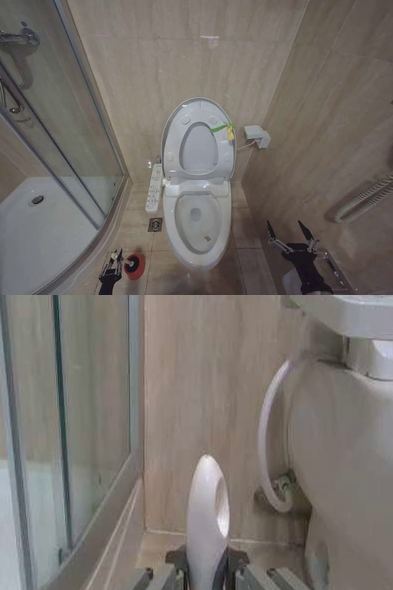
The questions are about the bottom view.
Query: What's the as-the-crow-flies distance from point (357, 391) to point (179, 321) in cm? Digits only.
Result: 45.1
Query: Camera distance of point (197, 313) in cm? Digits only.
Result: 77.2
Query: Find the distance between point (78, 454) and the camera. Report lengths in cm. Digits only.
Result: 55.4
Query: Looking from the camera, how much further away is point (120, 544) than point (357, 391) in cm? Digits only.
Result: 27.1
Query: What depth would a depth sensor at the camera report for point (124, 372) in cm? Digits only.
Result: 76.0
Query: Please give distance of point (124, 372) from point (197, 313). Report lengths in cm. Digits only.
Result: 19.8
Query: Depth to point (179, 321), please. Report lengths in cm. Digits only.
Result: 77.5
Query: what's the real distance point (202, 443) to point (120, 544)
Report lengths in cm. Digits only.
Result: 28.1
